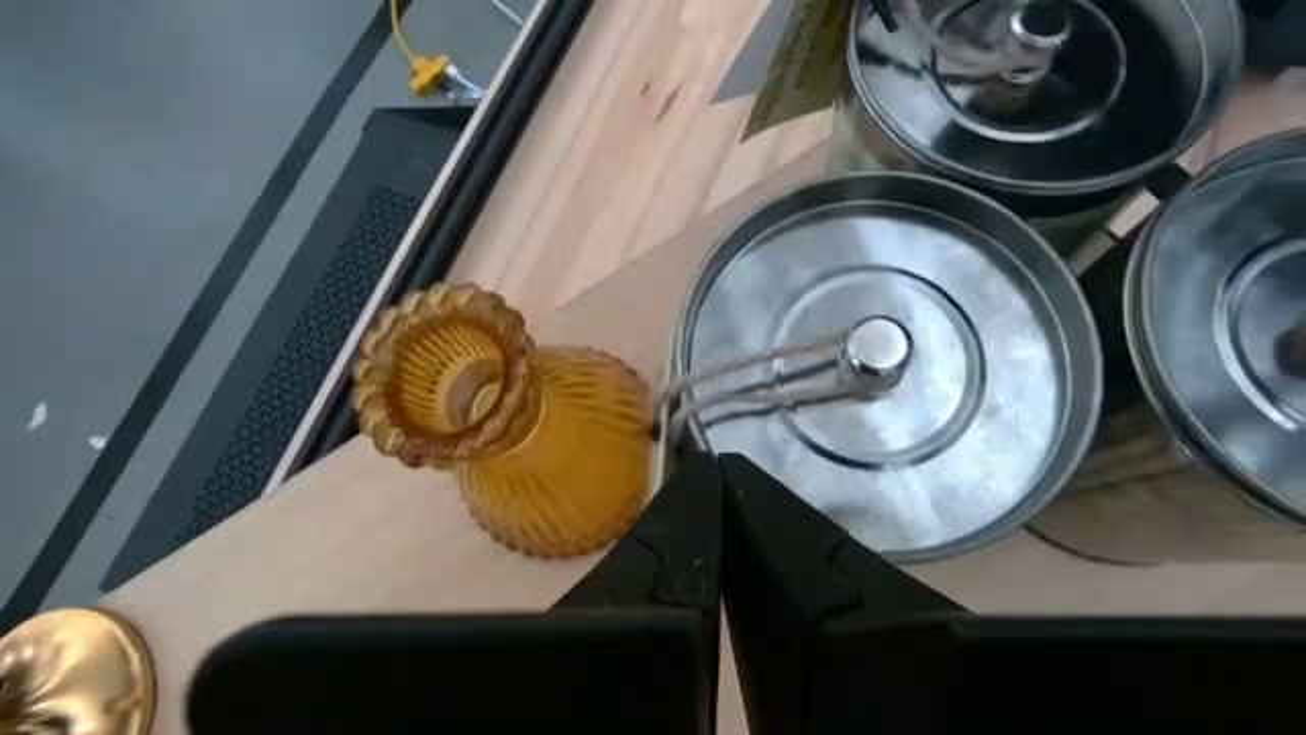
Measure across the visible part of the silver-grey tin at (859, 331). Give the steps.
Actual size ≈ 7.6 cm
Endpoints: (714, 246), (1078, 461)
Size in pixels = sqrt((1078 - 714)^2 + (461 - 246)^2) = 423 px
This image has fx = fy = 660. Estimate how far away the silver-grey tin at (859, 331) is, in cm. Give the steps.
Depth = focal length * actual size / size in pixels = 660 * 7.6 / 423 = 11.9 cm
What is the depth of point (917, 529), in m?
0.115
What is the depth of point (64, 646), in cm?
20.9
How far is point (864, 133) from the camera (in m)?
0.144
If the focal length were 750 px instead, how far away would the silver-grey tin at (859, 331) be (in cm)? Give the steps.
Depth = focal length * actual size / size in pixels = 750 * 7.6 / 423 = 13.5 cm
